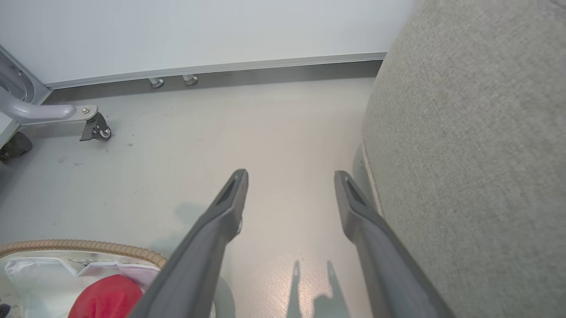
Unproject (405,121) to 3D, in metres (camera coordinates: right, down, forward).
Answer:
(0.105, -0.032, 0.184)

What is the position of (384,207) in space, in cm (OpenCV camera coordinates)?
(11.3, 5.4, 24.0)

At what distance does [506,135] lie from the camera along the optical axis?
0.341 feet

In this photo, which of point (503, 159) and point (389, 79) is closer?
point (503, 159)

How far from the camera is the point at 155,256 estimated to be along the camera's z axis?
0.21 m

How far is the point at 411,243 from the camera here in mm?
182

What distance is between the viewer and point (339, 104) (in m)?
0.52

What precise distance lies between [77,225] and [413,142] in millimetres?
581

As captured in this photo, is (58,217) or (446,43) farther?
(58,217)

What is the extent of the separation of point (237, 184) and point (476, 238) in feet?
0.43

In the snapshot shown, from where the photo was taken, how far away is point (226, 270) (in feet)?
1.13

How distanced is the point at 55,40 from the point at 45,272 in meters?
0.50

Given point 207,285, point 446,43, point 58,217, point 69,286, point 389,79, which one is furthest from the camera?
point 58,217

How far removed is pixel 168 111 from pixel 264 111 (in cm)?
25.4

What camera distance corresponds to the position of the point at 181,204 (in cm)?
41.4

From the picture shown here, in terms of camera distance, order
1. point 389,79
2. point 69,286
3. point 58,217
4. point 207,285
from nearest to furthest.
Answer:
point 207,285 < point 389,79 < point 69,286 < point 58,217

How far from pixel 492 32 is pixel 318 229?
0.32 metres

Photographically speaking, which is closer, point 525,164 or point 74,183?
point 525,164

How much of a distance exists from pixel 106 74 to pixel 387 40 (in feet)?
2.22

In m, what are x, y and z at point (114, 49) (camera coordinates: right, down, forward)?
(-0.385, -0.250, 0.479)

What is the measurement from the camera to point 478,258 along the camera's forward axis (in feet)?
0.37

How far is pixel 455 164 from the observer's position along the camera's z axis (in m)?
0.13

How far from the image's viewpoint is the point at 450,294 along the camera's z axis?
0.13m
